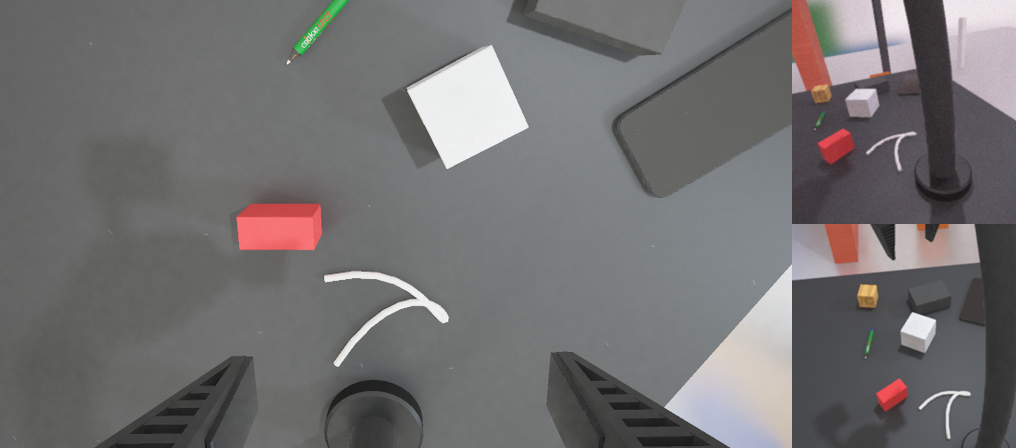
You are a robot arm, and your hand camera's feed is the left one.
(1) In this image, is the block at x=468, y=107 over 30in away from the camera?
Solution: no
(2) How far away does the phone at x=712, y=111 sit from the point where this was shot? (Unit: inches)
Solution: 15.5in
(3) Point x=244, y=95 — depth? (Unit: inches)
Solution: 15.9in
(4) Tell me the distance from the camera to point x=745, y=32. (Unit: inches)
Solution: 15.1in
(5) Distance of the pen at x=316, y=28 from the lens? (Unit: inches)
Solution: 15.0in
(6) Can you tell how far point x=360, y=410 is from the camera? (Unit: inches)
Solution: 18.2in
